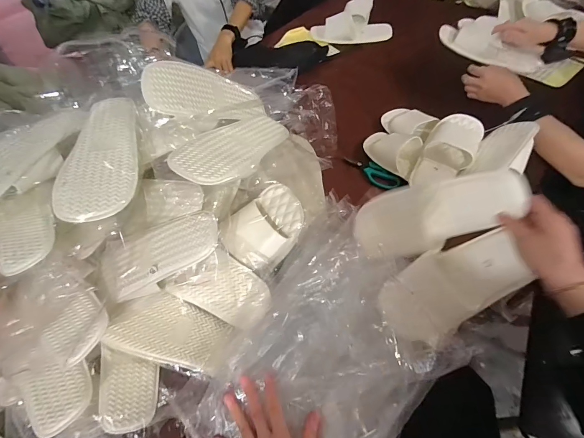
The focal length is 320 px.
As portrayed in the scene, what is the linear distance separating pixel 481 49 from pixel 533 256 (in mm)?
641

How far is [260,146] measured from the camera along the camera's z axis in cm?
51.8

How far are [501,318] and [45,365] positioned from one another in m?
1.355

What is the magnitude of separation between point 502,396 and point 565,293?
1.014 metres

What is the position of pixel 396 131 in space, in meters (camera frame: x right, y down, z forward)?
(0.256, -0.213, 0.776)

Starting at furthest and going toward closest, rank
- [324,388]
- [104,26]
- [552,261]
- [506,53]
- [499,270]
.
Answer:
[104,26] → [506,53] → [324,388] → [499,270] → [552,261]

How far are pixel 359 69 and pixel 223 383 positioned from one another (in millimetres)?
912

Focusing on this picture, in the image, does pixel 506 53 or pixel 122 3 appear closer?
pixel 506 53

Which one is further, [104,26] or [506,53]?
[104,26]

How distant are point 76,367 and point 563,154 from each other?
965mm

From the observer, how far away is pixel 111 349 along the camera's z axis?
0.474 m

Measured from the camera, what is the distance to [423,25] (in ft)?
3.396

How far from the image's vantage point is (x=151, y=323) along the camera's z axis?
0.495 metres

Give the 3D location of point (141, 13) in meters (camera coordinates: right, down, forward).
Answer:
(-0.486, -0.667, 1.028)

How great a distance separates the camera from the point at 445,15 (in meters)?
1.033

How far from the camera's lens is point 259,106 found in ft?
2.005

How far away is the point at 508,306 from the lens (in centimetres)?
116.5

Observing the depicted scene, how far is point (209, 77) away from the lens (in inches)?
21.11

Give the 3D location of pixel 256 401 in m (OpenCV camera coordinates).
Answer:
(-0.052, 0.265, 0.462)

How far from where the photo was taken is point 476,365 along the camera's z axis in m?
1.187

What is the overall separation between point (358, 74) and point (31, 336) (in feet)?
3.164

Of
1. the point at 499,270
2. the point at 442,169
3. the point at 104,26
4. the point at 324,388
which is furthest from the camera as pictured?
the point at 104,26

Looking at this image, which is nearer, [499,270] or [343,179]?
[499,270]
